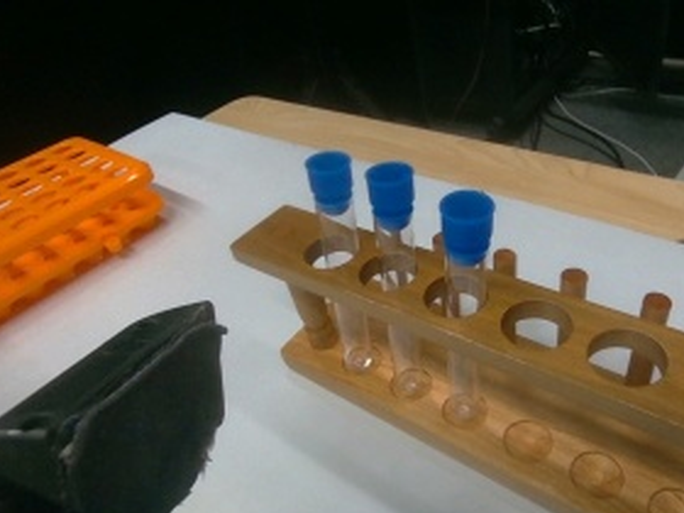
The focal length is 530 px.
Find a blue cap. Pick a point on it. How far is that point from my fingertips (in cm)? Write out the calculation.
Where the fingertips would meet: at (466, 323), depth ≈ 11.2 cm
Blue cap: at (465, 206), depth ≈ 15.6 cm
Ahead = object depth − fingertip depth = 15.6 − 11.2 = 4.4 cm
Right of the fingertips ≈ 0.3 cm
Down from the fingertips ≈ -3.2 cm
Distance = √(ahead² + right² + down²) = √(4.4² + 0.3² + (-3.2)²) = 5.4 cm
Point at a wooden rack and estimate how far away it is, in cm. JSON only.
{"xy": [599, 438], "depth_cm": 21.6}
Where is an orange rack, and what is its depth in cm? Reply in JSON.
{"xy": [8, 235], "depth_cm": 33.7}
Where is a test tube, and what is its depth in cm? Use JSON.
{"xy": [328, 174], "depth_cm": 18.5}
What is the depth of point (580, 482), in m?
0.205
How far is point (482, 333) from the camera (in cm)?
17.2
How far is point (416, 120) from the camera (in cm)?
162.4
